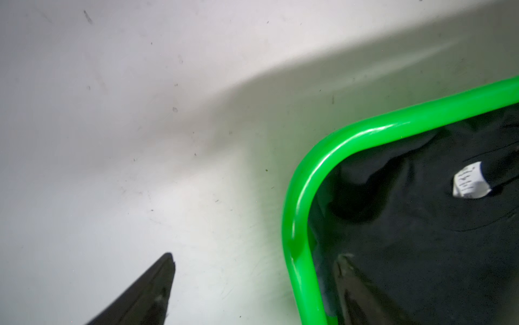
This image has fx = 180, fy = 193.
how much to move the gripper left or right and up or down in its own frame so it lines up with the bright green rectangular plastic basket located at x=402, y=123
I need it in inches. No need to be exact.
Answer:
right: 4 inches, up: 2 inches
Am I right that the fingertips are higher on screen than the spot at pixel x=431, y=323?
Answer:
yes
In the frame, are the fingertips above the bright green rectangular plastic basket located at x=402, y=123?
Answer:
no
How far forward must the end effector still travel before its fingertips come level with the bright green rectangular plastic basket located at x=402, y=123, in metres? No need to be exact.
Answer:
0.05 metres
